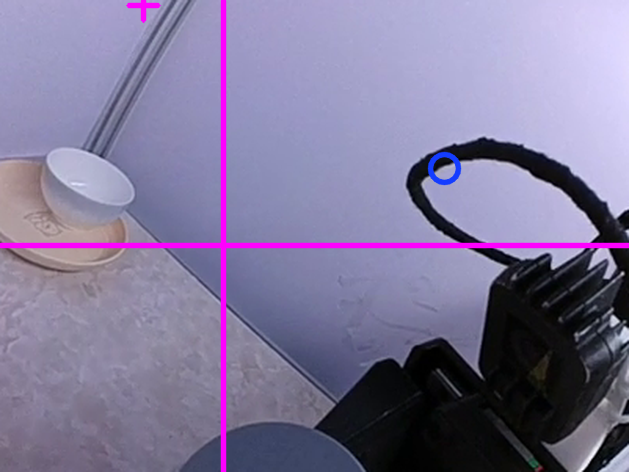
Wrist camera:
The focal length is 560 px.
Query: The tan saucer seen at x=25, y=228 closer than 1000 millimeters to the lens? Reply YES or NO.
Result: YES.
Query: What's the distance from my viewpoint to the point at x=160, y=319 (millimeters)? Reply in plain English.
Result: From the viewpoint of this photo, the point at x=160, y=319 is 613 millimeters away.
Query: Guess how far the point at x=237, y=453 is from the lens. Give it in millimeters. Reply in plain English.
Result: The estimated depth of the point at x=237, y=453 from the camera is 119 millimeters.
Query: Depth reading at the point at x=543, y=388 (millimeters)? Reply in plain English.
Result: The camera is separated from the point at x=543, y=388 by 128 millimeters.
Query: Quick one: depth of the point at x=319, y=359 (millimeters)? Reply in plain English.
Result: The distance from the camera to the point at x=319, y=359 comes out to 778 millimeters.
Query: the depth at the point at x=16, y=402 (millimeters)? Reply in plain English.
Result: The depth of the point at x=16, y=402 is 396 millimeters.
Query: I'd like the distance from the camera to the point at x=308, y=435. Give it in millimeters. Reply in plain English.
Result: The range from the camera to the point at x=308, y=435 is 119 millimeters.
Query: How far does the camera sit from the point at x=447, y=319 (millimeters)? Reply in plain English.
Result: The camera depth at the point at x=447, y=319 is 702 millimeters.
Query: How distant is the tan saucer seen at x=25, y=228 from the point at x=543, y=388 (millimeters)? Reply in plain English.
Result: From the point at x=543, y=388 to the tan saucer seen at x=25, y=228 it is 597 millimeters.
